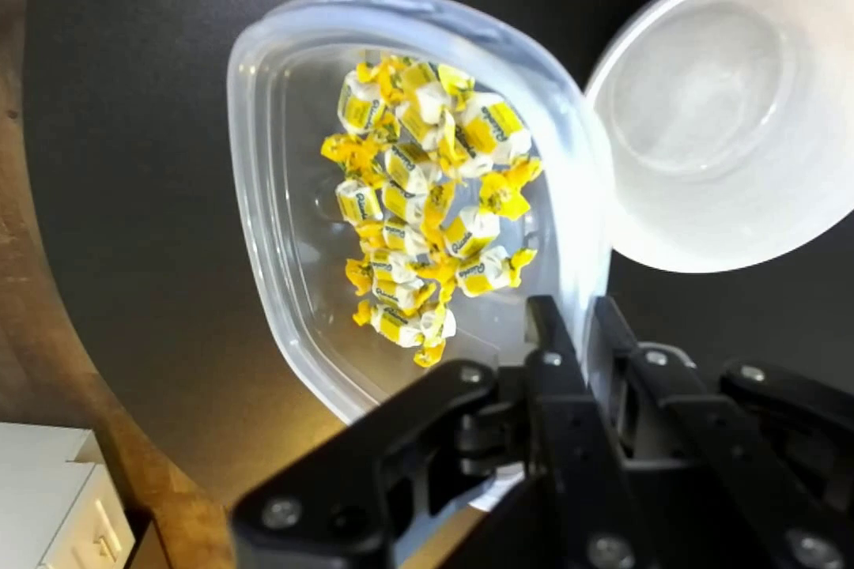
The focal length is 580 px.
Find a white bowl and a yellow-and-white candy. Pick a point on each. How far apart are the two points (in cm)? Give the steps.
White bowl: at (756, 93), depth ≈ 33.9 cm
Yellow-and-white candy: at (482, 226), depth ≈ 18.4 cm
Difference across the image ≈ 18.8 cm
Depth difference = 33.9 − 18.4 = 15.5 cm
Distance = √(difference across the image² + depth difference²) = √(18.8² + 15.5²) = 24.4 cm
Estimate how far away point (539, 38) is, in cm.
32.2
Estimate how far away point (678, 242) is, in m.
0.341
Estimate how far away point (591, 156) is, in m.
0.153
